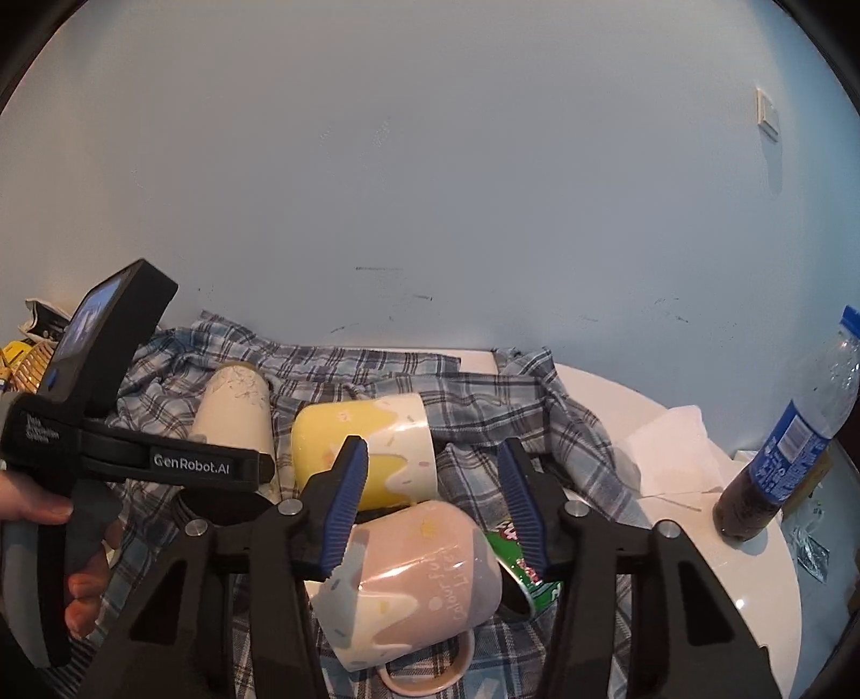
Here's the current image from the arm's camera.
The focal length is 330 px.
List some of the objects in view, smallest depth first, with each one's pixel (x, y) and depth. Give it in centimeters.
- pink ceramic mug: [420, 576], 12.7 cm
- green soda can: [525, 595], 13.8 cm
- yellow ceramic mug: [395, 429], 20.8 cm
- white paper napkin: [672, 453], 29.3 cm
- plaid shirt: [162, 390], 31.6 cm

